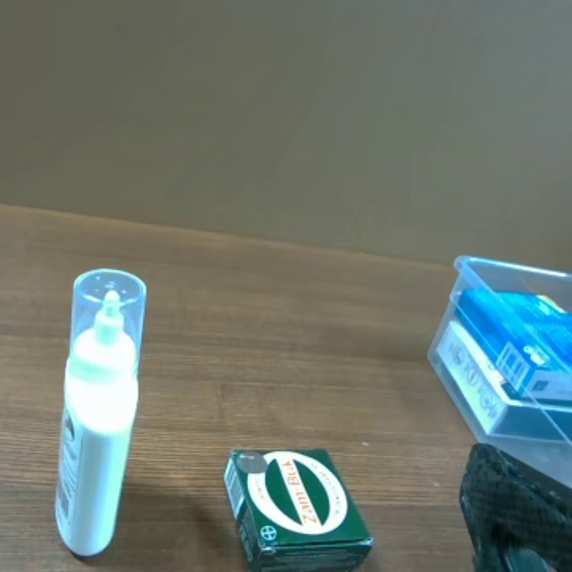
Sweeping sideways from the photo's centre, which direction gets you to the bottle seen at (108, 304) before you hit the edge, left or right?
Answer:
left
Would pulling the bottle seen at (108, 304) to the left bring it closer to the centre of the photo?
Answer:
no
